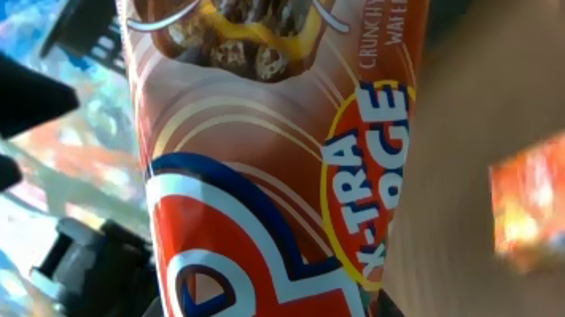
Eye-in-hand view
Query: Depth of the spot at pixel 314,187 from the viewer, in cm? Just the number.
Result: 6.5
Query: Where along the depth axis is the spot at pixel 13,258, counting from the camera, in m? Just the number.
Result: 1.356
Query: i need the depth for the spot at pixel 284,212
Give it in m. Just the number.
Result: 0.066
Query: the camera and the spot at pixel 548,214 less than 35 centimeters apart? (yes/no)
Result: Yes.
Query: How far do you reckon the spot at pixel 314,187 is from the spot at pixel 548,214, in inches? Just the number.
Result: 8.4
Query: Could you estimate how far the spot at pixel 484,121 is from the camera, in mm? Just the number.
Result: 356
